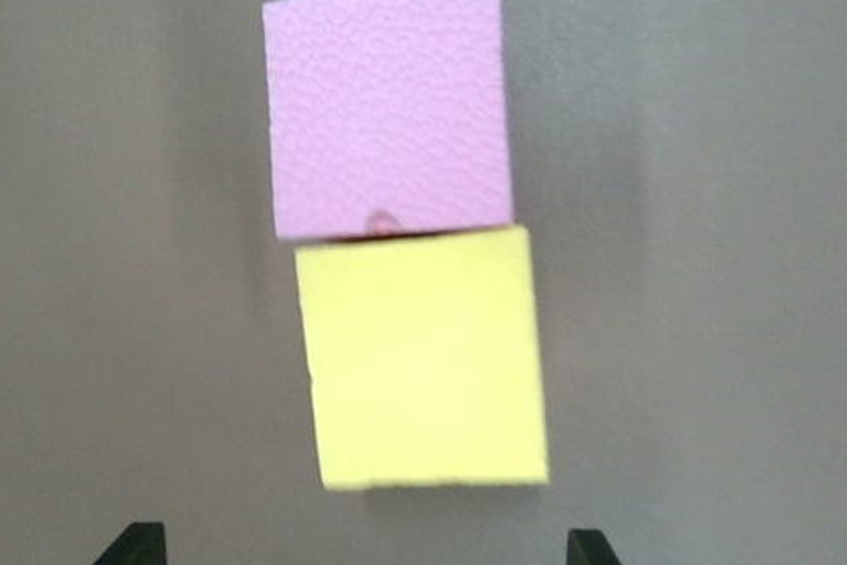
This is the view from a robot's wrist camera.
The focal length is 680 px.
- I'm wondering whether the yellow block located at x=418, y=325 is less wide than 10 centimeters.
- Yes.
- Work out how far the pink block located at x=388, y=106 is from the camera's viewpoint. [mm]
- 167 millimeters.
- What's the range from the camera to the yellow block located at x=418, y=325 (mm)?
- 172 millimeters.
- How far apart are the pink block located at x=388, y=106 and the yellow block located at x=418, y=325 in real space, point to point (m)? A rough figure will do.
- 0.05 meters.
